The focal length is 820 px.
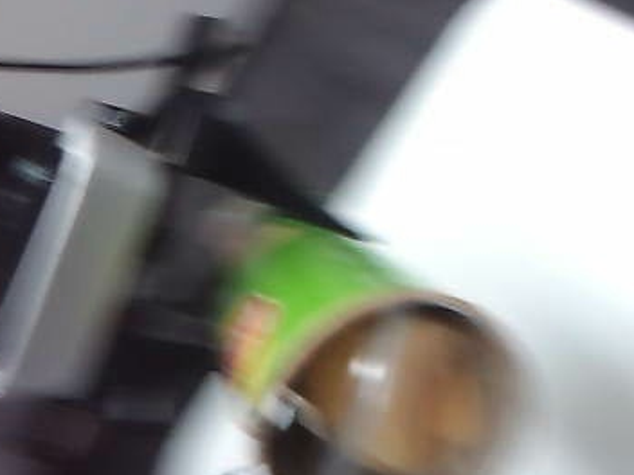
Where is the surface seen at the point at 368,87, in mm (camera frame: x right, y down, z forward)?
(137, -407, 2198)

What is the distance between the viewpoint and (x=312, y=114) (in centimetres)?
240.4

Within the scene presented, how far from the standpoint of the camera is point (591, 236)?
405 mm

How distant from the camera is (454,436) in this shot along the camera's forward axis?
0.233m

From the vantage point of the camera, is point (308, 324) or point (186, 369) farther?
point (186, 369)

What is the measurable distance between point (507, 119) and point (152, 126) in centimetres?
28.0

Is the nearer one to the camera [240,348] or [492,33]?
[240,348]

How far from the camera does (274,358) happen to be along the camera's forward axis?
221 millimetres

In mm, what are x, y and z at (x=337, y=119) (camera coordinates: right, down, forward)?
(56, -326, 2257)

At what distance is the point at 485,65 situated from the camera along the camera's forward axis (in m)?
0.554

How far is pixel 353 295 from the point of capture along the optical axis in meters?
0.217

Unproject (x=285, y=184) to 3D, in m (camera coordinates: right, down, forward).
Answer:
(-0.012, -0.020, 0.311)

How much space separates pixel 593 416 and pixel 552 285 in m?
0.078

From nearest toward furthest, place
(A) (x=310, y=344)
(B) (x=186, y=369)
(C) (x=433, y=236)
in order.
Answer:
(A) (x=310, y=344), (B) (x=186, y=369), (C) (x=433, y=236)

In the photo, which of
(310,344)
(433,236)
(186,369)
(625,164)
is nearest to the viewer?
(310,344)

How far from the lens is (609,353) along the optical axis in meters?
0.366

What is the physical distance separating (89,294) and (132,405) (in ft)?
0.286

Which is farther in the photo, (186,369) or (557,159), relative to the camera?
(557,159)

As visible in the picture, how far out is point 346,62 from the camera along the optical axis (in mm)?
2379

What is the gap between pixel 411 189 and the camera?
56.1cm

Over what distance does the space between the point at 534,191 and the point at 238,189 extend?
0.215 meters

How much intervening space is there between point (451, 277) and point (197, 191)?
226 mm

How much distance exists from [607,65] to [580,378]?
188 millimetres
